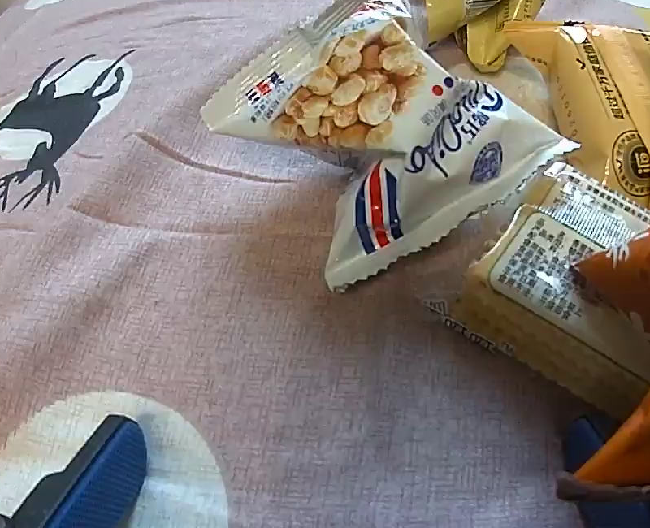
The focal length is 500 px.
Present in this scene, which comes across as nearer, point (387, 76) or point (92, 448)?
point (92, 448)

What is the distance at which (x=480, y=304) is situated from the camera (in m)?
0.111

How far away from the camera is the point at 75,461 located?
0.086m

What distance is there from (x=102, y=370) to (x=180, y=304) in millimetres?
27

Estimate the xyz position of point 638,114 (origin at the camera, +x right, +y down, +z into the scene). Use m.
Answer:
(0.098, -0.048, 0.129)

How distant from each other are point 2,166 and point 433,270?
16.7cm

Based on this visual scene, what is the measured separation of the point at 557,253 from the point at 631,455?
0.062 metres

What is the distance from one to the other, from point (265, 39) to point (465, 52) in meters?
0.086

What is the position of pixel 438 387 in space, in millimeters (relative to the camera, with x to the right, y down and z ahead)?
(25, 28, 108)

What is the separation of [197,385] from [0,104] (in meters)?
0.186

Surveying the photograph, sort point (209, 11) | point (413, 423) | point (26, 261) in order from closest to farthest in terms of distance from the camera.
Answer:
point (413, 423) → point (26, 261) → point (209, 11)

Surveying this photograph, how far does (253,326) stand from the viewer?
12.1 centimetres

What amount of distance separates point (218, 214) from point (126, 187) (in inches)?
1.37

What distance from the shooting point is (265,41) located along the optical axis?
200 mm

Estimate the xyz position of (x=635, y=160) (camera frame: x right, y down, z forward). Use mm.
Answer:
(93, -32, 127)

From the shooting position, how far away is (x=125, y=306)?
12.5cm

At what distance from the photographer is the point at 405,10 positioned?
0.120 metres

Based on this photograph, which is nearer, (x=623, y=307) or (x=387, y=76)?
(x=623, y=307)

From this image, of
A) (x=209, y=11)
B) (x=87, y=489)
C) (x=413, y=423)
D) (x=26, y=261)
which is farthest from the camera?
(x=209, y=11)

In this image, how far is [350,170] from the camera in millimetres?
151

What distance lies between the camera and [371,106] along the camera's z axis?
0.110 metres

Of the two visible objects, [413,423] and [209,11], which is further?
[209,11]

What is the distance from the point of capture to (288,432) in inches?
4.09
